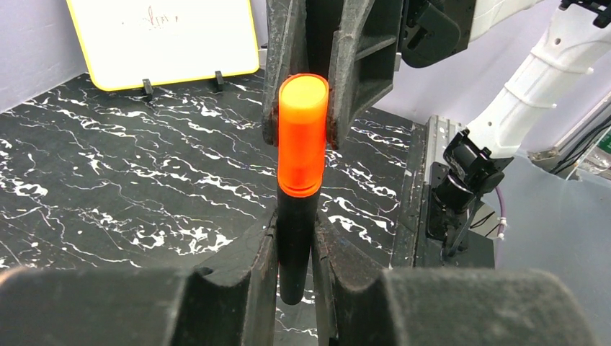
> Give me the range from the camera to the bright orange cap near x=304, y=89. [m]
Approximately 0.094 m.
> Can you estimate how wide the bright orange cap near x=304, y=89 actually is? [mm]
Approximately 14 mm.
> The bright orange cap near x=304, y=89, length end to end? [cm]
Approximately 4.1 cm.
